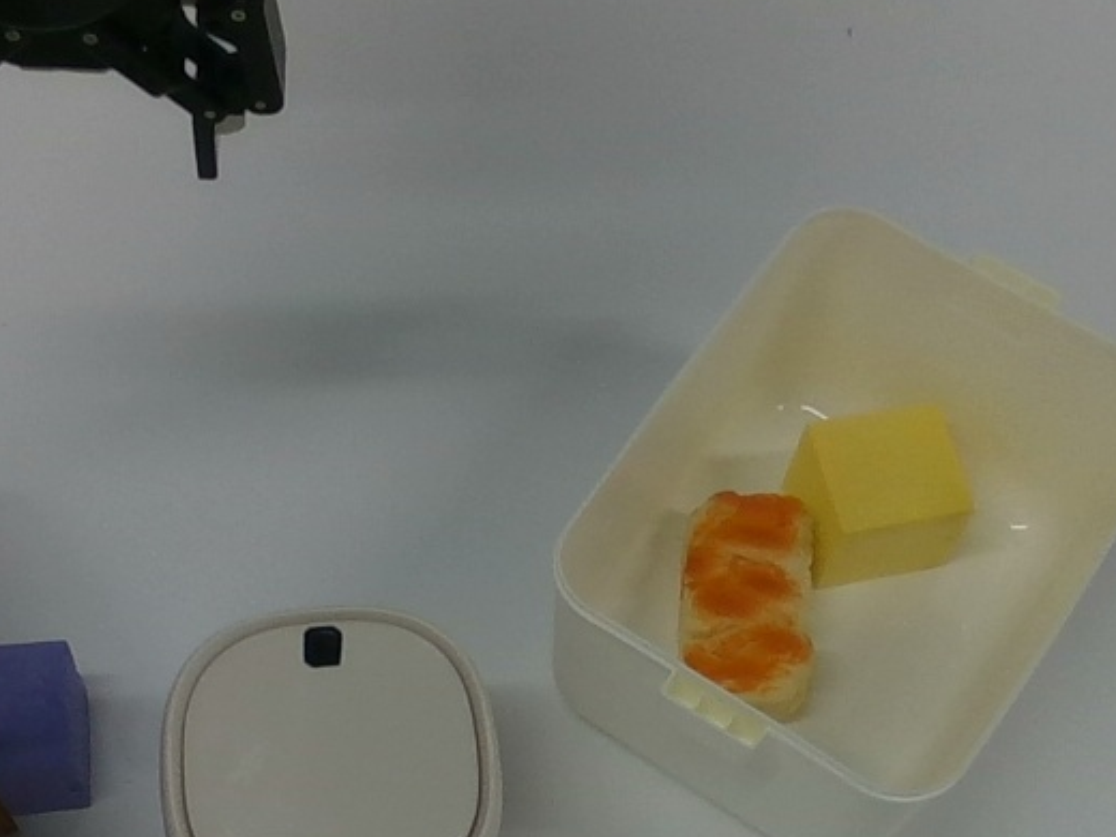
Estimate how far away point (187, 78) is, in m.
0.660
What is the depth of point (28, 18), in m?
0.590
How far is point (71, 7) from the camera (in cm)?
58.9
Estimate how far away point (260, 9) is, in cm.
63.7
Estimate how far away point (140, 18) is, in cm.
62.9
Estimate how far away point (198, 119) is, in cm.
67.8
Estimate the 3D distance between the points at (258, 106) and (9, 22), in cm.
10.3
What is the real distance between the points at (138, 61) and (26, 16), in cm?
5.8
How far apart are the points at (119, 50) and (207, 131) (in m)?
0.066
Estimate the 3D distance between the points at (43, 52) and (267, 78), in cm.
7.6
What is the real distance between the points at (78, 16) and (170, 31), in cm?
7.0
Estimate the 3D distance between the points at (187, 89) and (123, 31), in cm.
3.5
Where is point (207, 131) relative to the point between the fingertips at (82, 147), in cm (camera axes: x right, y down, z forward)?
4.9, 0.0, -2.3
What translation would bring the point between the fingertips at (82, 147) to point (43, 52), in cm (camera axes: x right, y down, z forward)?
-0.1, -1.4, -6.9
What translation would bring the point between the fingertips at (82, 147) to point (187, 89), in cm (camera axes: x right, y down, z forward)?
4.6, -0.6, -5.5
